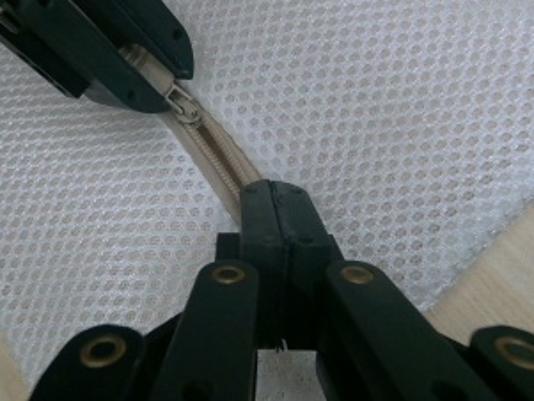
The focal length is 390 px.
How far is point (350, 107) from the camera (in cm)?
11.9
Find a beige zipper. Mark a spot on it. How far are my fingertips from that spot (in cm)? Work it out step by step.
Where the fingertips would meet: at (267, 213), depth ≈ 11.2 cm
Beige zipper: at (217, 157), depth ≈ 12.0 cm
Forward = object depth − fingertip depth = 12.0 − 11.2 = 0.8 cm
Right of the fingertips ≈ -1.5 cm
Down from the fingertips ≈ -1.7 cm
Total distance = √(forward² + right² + down²) = √(0.8² + (-1.5)² + (-1.7)²) = 2.4 cm
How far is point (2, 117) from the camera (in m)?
0.131
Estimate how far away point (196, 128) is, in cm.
12.2
